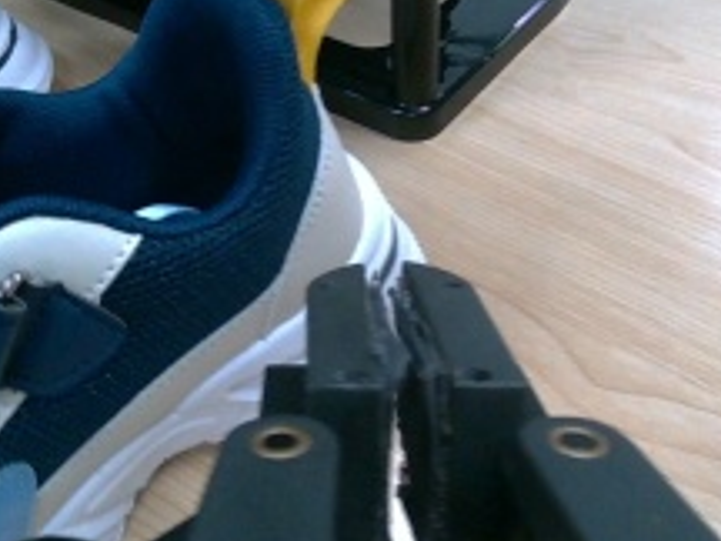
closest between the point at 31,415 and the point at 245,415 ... The point at 31,415
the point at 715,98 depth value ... 28 centimeters
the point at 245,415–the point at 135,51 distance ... 9 centimeters
